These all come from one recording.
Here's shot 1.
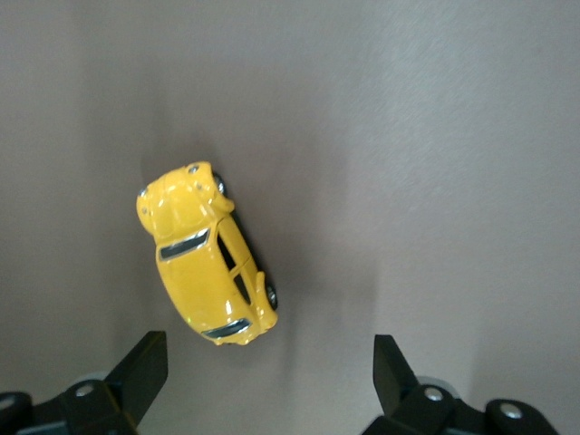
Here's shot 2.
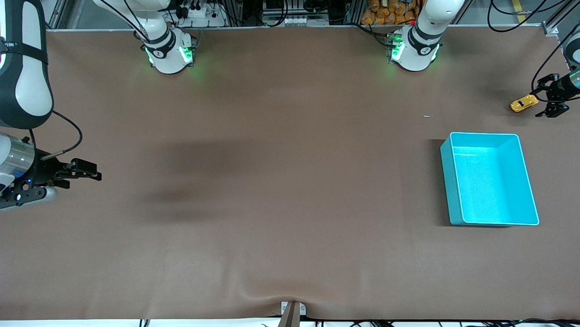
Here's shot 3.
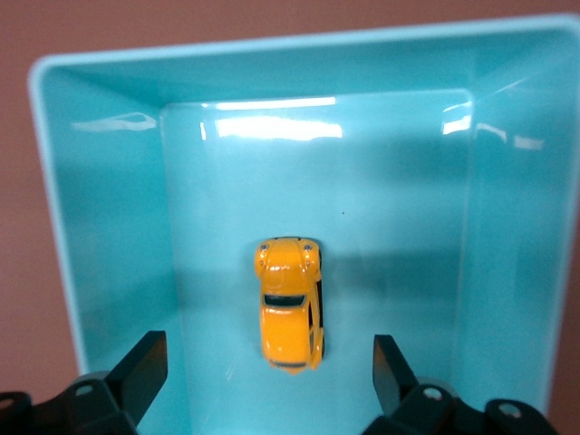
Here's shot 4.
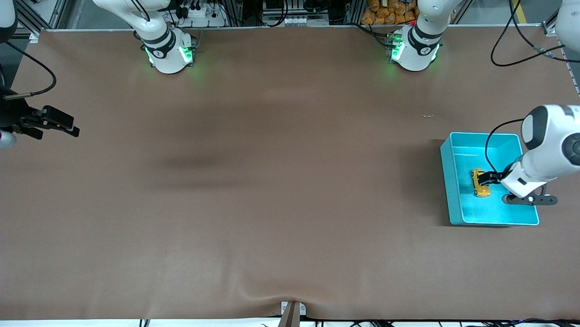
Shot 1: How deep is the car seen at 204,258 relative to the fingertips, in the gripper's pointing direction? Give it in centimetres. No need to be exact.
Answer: 1 cm along the approach axis.
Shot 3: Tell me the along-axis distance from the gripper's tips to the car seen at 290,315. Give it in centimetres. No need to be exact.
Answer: The car seen at 290,315 is 7 cm ahead.
